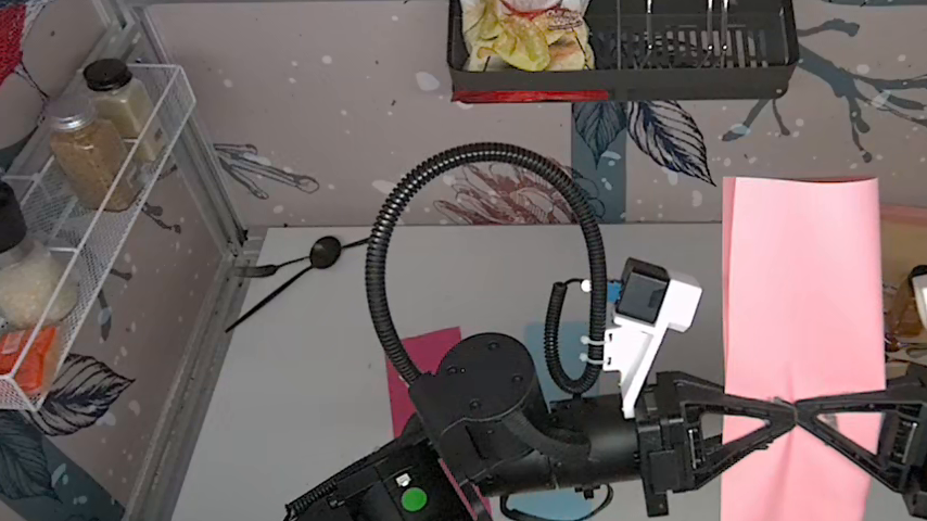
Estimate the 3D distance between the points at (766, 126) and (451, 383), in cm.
86.1
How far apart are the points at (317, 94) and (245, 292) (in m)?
0.31
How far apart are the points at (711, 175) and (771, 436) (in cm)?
77.8
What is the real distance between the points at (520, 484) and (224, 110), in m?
0.86
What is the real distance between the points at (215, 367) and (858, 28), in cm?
98.6
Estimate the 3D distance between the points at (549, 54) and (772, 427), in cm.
54.0
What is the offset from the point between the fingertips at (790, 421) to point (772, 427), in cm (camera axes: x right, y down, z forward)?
-1.2, 0.3, -0.1
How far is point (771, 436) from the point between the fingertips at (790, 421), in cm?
1.6
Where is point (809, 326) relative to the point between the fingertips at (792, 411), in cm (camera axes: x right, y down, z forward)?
0.2, -5.7, -2.8
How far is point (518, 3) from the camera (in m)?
0.86
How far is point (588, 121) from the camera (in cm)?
116.1
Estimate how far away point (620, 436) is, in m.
0.49
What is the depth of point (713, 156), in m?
1.21
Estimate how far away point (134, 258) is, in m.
1.01
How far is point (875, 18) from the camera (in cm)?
104.1
